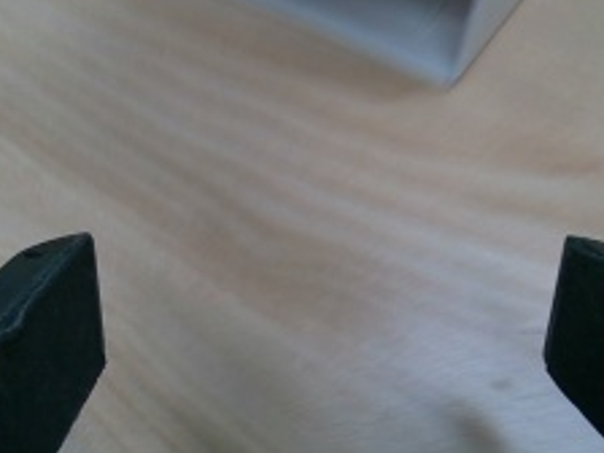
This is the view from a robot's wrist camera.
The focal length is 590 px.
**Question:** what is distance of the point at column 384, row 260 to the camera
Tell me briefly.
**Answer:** The depth of the point at column 384, row 260 is 14.0 cm.

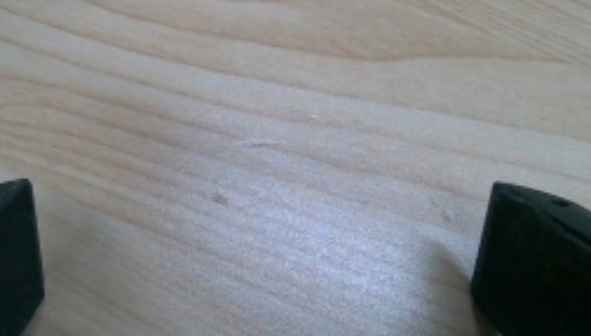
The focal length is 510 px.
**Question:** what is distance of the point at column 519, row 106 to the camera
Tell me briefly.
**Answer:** The depth of the point at column 519, row 106 is 13.0 cm.

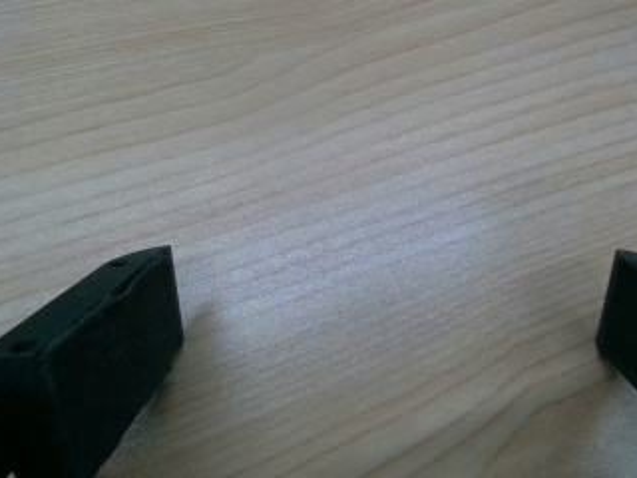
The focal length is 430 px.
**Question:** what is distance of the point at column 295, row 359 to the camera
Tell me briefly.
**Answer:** The depth of the point at column 295, row 359 is 9.8 cm.

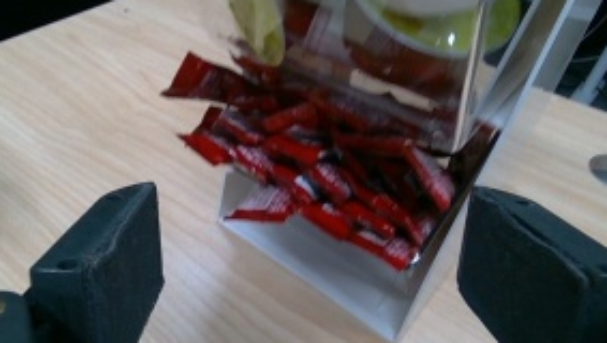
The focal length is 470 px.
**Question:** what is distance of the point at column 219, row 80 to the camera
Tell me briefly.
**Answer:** The depth of the point at column 219, row 80 is 22.0 cm.

